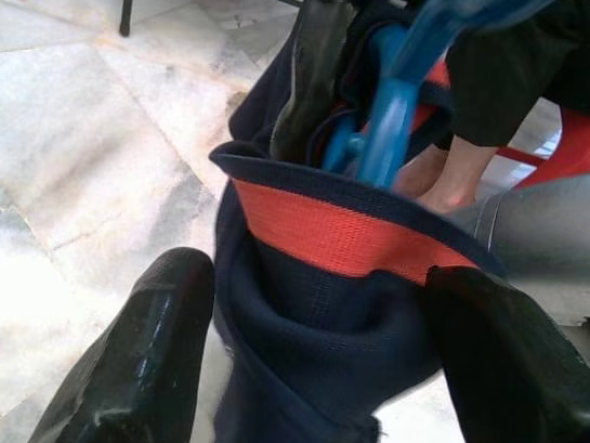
Query: distance from camera to the navy shirt seen at (310, 328)? Use centimetres.
Result: 9.6 cm
Query: Tell me how far into the scene the spot at (61, 308) sits, measured from the camera. Use centimetres.
Result: 74.3 cm
Query: Please tell me whether the spot at (372, 352) or the spot at (171, 334) is farther from the camera.
Result: The spot at (372, 352)
